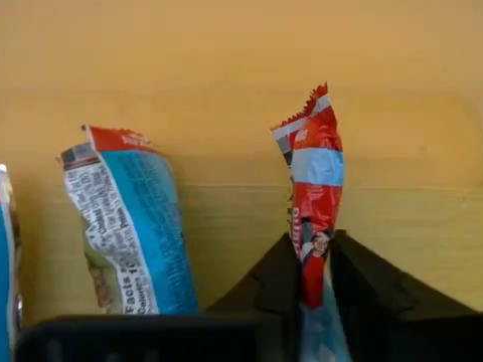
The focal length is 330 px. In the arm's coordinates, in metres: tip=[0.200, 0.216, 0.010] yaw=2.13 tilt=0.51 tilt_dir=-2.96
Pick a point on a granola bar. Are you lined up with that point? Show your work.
Granola bar: at (315, 181)
Where the gripper would land: (311, 240)
Gap right in the picture ≈ -0.005 m
Gap up in the picture ≈ 0.017 m
Picture right, in the arm's axes = (cos(yaw), sin(yaw)) = (cos(2.13), sin(2.13)) = (-0.531, 0.848)
Picture up, in the arm's axes = (-sin(yaw), cos(yaw)) = (-0.848, -0.531)
Move = gap right × picture right + gap up × picture up = -0.005 × (-0.531, 0.848) + 0.017 × (-0.848, -0.531) = (-0.012, -0.013) m
Target = tip + move = (0.200, 0.216) + (-0.012, -0.013) = (0.188, 0.203) m
Length of the move = √((-0.012)² + (-0.013)²) = 0.018 m
Lined up (within 0.02 m)? 0.018 < 0.02, so yes
